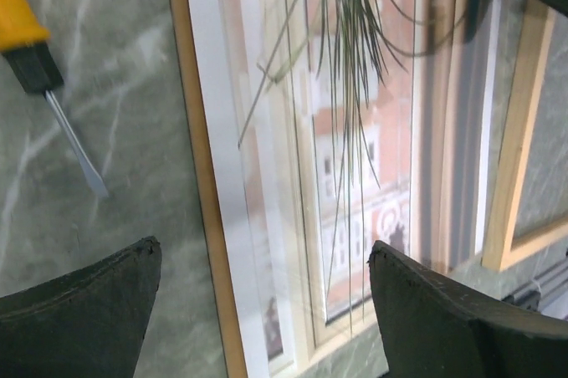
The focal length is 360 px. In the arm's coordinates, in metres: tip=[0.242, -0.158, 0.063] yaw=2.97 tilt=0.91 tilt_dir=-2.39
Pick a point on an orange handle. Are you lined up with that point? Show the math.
Orange handle: at (15, 31)
Spot straight below the gripper: (206, 219)
Error right in the picture ≈ -0.075 m
Error up in the picture ≈ 0.077 m
Picture right, in the arm's axes = (cos(yaw), sin(yaw)) = (cos(2.97), sin(2.97)) = (-0.985, 0.171)
Picture up, in the arm's axes = (-sin(yaw), cos(yaw)) = (-0.171, -0.985)
Move = error right * picture right + error up * picture up = -0.075 * (-0.985, 0.171) + 0.077 * (-0.171, -0.985) = (0.061, -0.089) m
Target = tip + move = (0.242, -0.158) + (0.061, -0.089) = (0.303, -0.247) m
Length of the move = sqrt(0.061^2 + (-0.089)^2) = 0.108 m
Lined up (within 0.02 m)? 0.108 >= 0.02, so no
